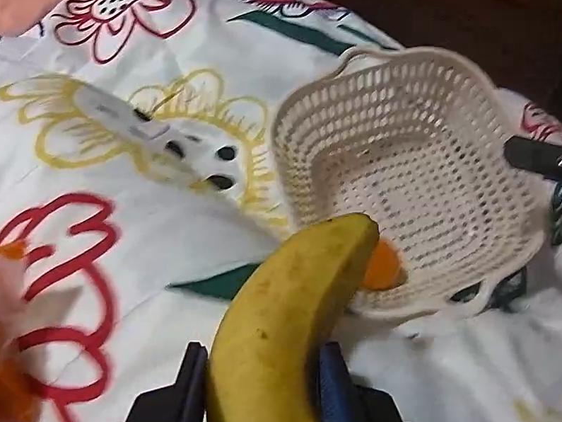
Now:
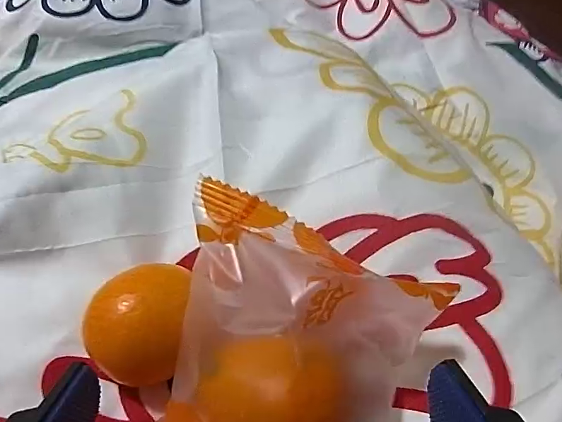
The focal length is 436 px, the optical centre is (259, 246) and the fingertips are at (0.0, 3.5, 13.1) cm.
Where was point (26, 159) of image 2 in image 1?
out of view
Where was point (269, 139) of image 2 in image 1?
out of view
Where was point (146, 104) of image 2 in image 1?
out of view
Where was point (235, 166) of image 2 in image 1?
out of view
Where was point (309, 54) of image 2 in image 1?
[19, 100]
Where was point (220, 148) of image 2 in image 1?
out of view
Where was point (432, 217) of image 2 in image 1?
[68, 195]
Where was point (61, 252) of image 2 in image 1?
out of view
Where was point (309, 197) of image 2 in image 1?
out of view
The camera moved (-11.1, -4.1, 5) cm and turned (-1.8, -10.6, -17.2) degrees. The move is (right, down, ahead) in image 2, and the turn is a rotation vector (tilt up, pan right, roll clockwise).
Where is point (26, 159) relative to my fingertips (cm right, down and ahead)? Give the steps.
Same point in image 1: out of view, so can't triangulate
Estimated depth: about 16.8 cm
Right of the camera: about -10.2 cm
Down from the camera: about -3.8 cm
From the fingertips = (right, down, depth) - fingertips = (-10.2, -3.8, 16.8) - (0.0, 3.5, 13.1) = (-10.2, -7.3, 3.7) cm
Between the fingers? no
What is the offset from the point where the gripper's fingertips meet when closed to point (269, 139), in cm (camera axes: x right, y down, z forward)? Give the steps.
Same point in image 1: out of view, so can't triangulate
Estimated depth: about 18.8 cm
Right of the camera = (x - centre x) * depth / focal length = (269 - 259) * 18.8 / 436 = 0.4 cm
Down from the camera = (y - centre y) * depth / focal length = (139 - 246) * 18.8 / 436 = -4.6 cm
From the fingertips = (right, down, depth) - fingertips = (0.4, -4.6, 18.8) - (0.0, 3.5, 13.1) = (0.4, -8.1, 5.7) cm
Between the fingers? no
